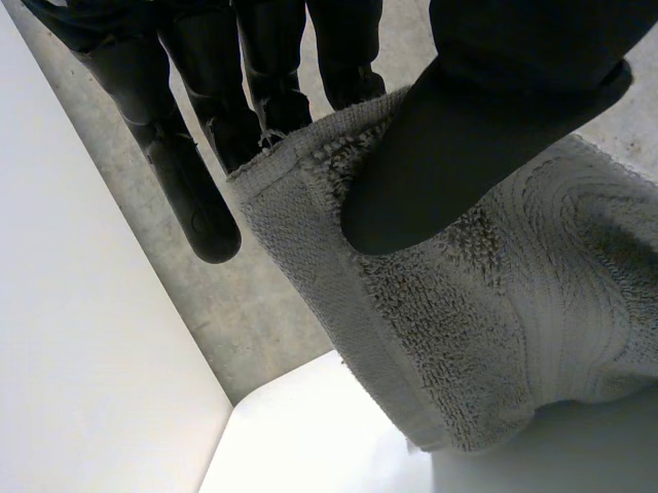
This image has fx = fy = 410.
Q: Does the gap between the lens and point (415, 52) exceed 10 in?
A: yes
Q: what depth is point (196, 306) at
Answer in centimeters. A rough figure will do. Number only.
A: 66
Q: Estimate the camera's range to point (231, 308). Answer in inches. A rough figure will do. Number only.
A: 26
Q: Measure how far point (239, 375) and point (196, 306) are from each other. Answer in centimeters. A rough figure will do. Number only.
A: 14
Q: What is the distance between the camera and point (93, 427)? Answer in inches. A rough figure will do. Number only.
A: 15
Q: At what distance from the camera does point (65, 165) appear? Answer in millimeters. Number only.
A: 540
